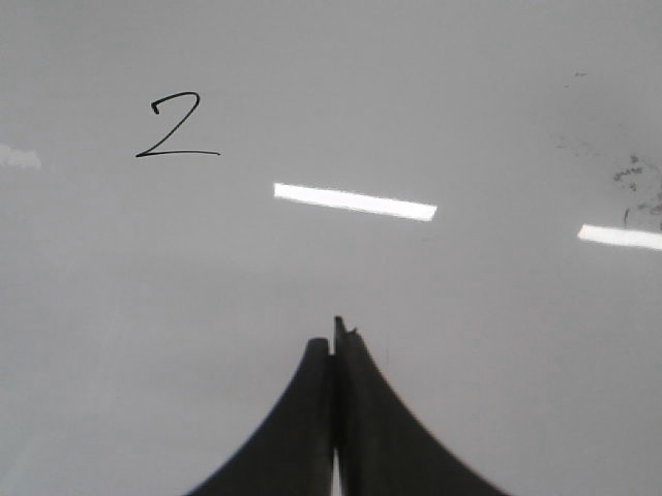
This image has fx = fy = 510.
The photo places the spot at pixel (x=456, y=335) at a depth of 0.398 m.
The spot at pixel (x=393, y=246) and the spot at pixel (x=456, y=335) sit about 0.085 m from each other.
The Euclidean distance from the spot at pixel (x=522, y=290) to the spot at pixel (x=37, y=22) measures 0.423 m.
